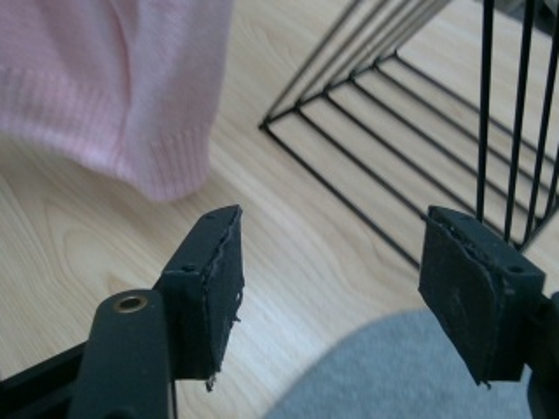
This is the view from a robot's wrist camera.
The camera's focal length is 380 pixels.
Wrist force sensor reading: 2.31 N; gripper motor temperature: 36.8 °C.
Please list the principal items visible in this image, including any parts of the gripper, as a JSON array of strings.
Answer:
["pink knitted fabric", "black wire rack or basket", "grey rounded item", "light wood-grain surface", "black gripper fingers"]
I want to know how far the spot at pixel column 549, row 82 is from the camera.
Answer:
21.5cm
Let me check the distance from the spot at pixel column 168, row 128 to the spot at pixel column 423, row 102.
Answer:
21.9cm
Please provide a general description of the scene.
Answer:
The image shows a light wood-grain surface viewed from above, with two black gripper fingers extending into the frame from the lower edge and sides. A pink knitted fabric item appears at the upper left, and a black wire rack or basket stands at the upper right. A grey item with a rounded edge is partly visible at the bottom.
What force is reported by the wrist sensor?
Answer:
2.31 N
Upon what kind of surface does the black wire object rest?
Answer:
A light wood-grain surface
